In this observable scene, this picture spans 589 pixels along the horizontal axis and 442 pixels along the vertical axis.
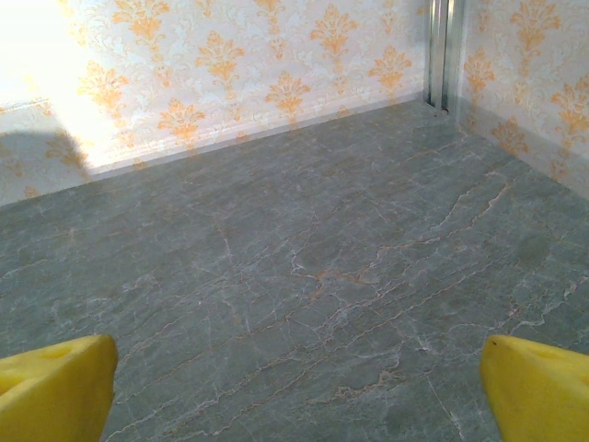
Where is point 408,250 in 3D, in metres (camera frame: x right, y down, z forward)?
(0.079, 0.024, 0.259)

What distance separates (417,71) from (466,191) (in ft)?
0.864

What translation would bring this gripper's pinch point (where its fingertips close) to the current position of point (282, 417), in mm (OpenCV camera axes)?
(-8, 66, 87)

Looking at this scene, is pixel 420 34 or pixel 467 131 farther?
pixel 420 34

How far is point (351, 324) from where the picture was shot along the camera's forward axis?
21.8 cm

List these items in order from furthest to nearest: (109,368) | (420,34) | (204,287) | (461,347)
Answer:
(420,34), (204,287), (461,347), (109,368)

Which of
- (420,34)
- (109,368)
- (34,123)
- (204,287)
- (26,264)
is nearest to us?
(109,368)

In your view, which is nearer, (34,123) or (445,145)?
(445,145)

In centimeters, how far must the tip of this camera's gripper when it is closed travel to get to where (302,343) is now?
12.6

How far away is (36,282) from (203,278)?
0.155 meters

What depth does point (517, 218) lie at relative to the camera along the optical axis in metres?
0.267

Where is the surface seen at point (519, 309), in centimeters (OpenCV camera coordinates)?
(12.8, 5.3, 20.6)

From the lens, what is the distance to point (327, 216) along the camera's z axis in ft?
1.011

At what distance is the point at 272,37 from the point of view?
0.434m

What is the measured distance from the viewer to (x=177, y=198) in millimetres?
377

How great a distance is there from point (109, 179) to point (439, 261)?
392 mm

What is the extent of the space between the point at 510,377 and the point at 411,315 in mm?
137

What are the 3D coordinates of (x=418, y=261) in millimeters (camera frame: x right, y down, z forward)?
(83, 30, 250)

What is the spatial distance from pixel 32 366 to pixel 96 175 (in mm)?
461

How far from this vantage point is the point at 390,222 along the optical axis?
28.7cm

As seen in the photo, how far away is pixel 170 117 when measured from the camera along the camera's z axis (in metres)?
0.458

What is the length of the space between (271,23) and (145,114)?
7.48 inches

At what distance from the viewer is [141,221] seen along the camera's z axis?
13.84 inches

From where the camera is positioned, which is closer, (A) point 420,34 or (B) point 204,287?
(B) point 204,287

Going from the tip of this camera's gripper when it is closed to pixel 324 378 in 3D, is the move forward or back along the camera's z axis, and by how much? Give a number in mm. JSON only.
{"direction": "forward", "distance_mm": 100}

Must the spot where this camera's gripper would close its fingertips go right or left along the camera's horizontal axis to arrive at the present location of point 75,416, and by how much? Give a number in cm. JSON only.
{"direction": "left", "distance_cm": 4.9}

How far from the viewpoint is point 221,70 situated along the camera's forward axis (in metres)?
0.442
